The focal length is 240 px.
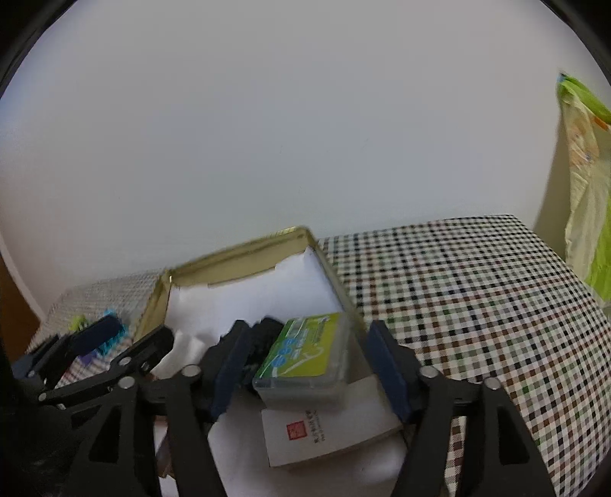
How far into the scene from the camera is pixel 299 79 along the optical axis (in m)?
0.208

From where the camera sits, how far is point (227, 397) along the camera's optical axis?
7.6 cm

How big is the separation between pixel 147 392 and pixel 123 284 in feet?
1.470

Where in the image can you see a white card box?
(328, 428)

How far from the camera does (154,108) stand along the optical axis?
21.7cm

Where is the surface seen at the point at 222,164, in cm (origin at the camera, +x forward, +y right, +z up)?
(27.7, -11.0, 12.9)

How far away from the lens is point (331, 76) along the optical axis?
204 millimetres

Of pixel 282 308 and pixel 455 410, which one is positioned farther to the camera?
pixel 282 308

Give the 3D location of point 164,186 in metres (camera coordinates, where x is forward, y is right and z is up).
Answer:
(0.294, -0.213, 0.114)

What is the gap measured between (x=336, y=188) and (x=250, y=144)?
4.87 inches

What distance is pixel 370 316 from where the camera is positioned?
0.203 metres

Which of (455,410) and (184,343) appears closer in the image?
(455,410)

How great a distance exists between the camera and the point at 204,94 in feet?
0.704

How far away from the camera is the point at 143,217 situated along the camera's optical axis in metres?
0.326

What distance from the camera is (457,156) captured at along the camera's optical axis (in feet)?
0.819

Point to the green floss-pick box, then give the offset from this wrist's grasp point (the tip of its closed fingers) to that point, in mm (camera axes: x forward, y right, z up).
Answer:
(306, 359), offset (-3, -1, -18)

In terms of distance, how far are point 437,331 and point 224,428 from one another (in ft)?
0.595

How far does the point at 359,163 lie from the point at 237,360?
262mm

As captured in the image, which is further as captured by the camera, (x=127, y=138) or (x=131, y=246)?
(x=131, y=246)
